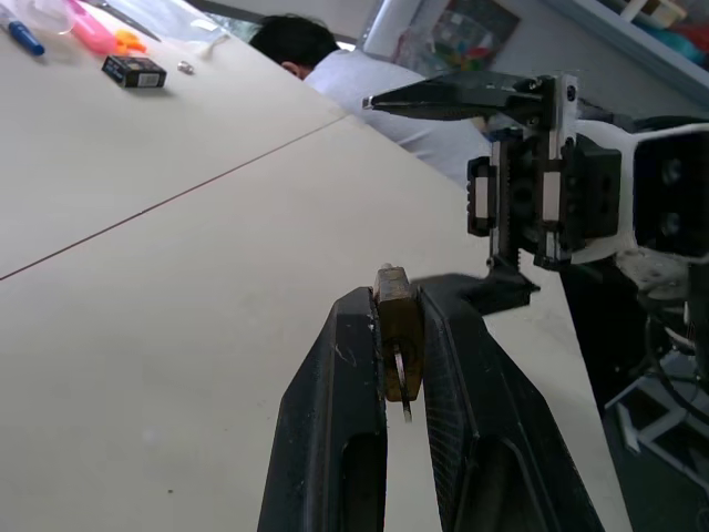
Looking through the camera, pixel x=331, y=134 is about 566 millimeters away.
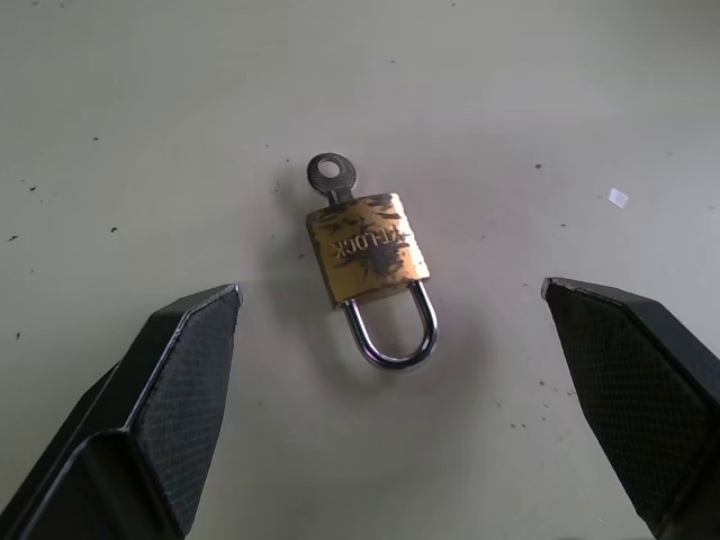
Looking through the camera, pixel x=317, y=165 is about 120 millimeters away.
